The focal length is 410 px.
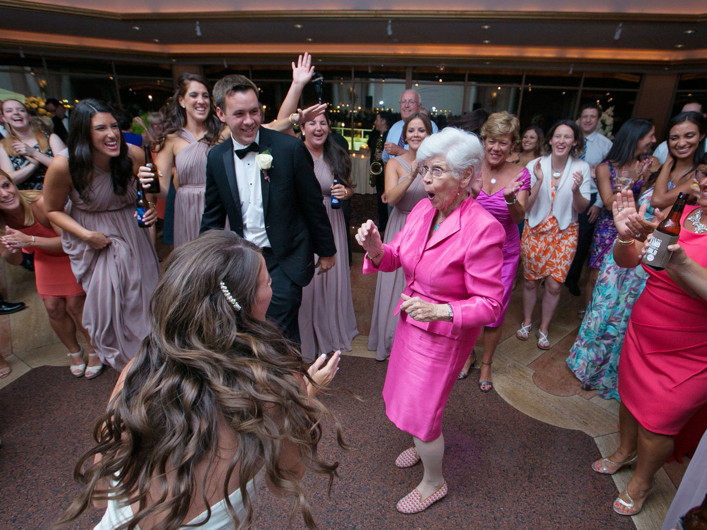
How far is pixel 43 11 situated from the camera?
7.49 metres

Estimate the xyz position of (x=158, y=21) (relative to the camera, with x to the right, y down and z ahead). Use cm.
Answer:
(-375, -470, 820)

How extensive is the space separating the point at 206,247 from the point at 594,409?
2893mm

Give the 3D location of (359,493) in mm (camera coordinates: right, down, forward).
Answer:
(37, 1230, 2159)

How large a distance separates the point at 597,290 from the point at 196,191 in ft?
10.6

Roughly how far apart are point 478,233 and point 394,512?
1.48m

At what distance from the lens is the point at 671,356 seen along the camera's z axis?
1.81 metres

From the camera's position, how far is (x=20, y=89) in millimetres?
9658

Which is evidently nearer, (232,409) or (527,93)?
(232,409)

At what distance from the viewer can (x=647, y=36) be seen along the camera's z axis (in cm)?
731

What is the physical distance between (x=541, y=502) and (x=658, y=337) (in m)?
1.04

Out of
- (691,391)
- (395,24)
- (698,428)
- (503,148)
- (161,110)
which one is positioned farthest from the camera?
(395,24)

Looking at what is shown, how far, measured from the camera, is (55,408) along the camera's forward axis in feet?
9.42

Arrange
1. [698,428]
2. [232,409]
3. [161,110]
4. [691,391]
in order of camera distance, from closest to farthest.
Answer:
[232,409]
[691,391]
[698,428]
[161,110]

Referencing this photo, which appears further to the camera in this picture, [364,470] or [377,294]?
[377,294]

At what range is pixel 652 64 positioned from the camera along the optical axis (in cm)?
858

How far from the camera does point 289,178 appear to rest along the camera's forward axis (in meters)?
2.47

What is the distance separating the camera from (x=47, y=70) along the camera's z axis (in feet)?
31.9

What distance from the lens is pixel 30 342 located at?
146 inches

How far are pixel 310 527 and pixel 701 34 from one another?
9683 mm

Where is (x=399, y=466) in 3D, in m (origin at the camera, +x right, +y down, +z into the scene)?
(0.27, 1.17, 2.32)

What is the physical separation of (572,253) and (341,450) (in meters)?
2.41

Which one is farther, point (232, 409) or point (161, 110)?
point (161, 110)
